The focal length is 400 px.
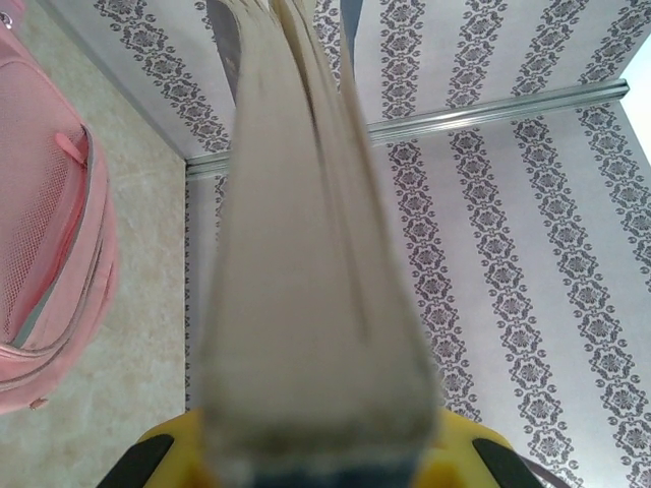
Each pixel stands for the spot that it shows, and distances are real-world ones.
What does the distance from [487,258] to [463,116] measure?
31.5 cm

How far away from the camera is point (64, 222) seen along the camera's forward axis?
1.090ft

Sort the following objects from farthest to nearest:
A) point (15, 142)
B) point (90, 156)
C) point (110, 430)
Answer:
1. point (110, 430)
2. point (90, 156)
3. point (15, 142)

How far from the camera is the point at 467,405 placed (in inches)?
27.58

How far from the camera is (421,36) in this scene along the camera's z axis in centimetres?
67.0

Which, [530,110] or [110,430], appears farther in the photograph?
[530,110]

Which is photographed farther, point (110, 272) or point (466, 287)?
point (466, 287)

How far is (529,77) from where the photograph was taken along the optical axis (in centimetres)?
78.8

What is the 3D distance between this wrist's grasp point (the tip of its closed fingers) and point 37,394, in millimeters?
338

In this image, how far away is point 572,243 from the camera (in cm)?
75.2

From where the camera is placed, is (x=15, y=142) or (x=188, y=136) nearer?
(x=15, y=142)

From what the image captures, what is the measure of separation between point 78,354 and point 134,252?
27.3 centimetres

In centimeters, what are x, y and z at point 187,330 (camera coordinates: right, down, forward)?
(-25.5, 16.2, 77.6)

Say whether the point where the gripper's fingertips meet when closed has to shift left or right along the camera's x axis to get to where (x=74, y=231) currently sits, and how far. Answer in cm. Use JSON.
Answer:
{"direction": "left", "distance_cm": 21.0}

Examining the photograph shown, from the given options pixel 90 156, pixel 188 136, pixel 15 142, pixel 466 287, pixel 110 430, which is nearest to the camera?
pixel 15 142

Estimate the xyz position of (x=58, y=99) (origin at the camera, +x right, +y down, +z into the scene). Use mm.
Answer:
(-228, -130, 346)

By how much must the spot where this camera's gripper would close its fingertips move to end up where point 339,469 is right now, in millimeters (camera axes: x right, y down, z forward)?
(2, -3, -38)

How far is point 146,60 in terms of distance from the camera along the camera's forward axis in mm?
653

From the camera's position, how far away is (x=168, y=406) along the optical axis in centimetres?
64.7

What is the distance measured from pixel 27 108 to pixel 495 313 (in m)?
0.739

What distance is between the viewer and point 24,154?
30.6 centimetres

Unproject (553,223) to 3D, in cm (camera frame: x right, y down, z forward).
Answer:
(45.5, -4.7, 76.9)

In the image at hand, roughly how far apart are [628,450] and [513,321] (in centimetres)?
25.8

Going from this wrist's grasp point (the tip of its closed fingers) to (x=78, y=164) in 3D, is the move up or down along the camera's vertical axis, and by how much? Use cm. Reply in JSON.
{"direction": "up", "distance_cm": 11.0}

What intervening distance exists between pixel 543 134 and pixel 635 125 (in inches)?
6.72

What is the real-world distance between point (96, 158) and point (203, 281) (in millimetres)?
510

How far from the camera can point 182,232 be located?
0.805 metres
